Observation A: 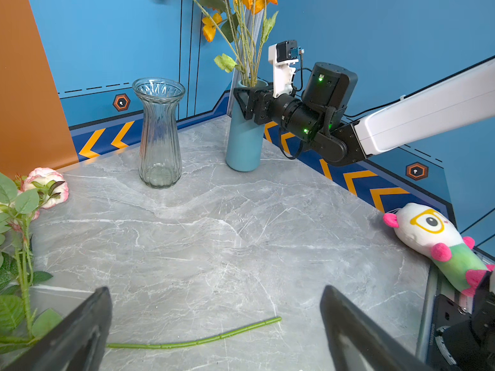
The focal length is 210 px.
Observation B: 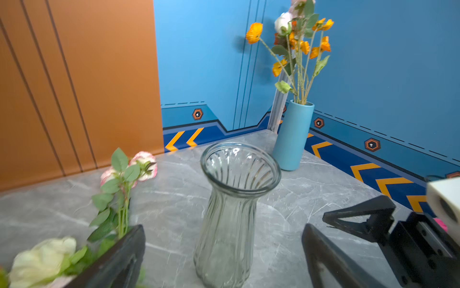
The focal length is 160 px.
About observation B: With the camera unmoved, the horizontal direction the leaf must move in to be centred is right.
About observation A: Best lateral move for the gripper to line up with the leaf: left.
